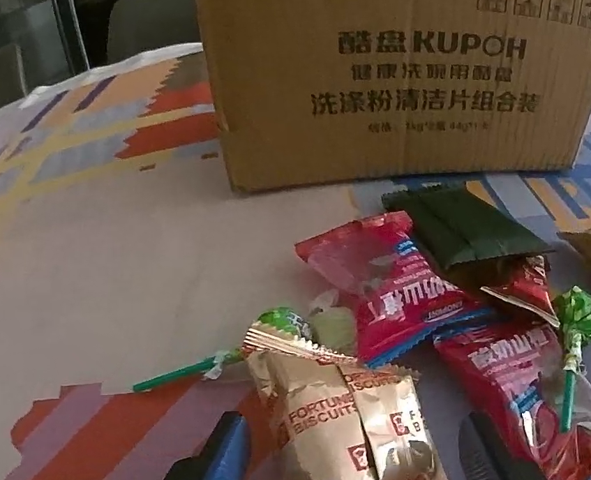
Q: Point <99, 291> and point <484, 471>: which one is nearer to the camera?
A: point <484, 471>
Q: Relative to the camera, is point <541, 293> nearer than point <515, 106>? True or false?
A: true
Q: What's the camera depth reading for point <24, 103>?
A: about 60.7 cm
